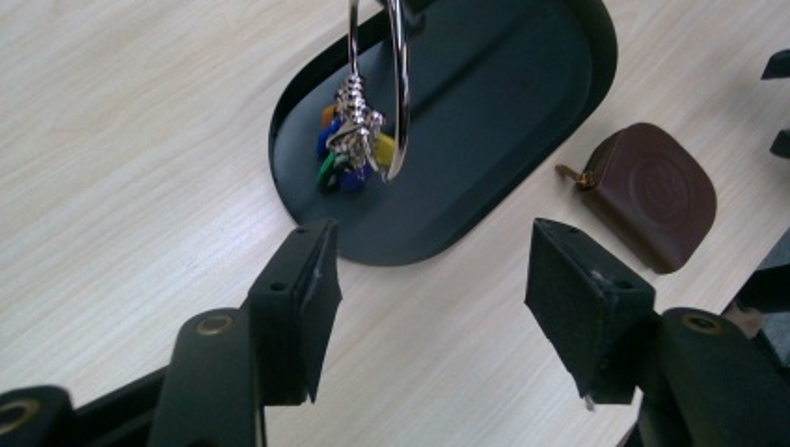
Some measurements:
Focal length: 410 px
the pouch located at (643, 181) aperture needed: 0.105 m
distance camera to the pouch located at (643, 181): 0.299 m
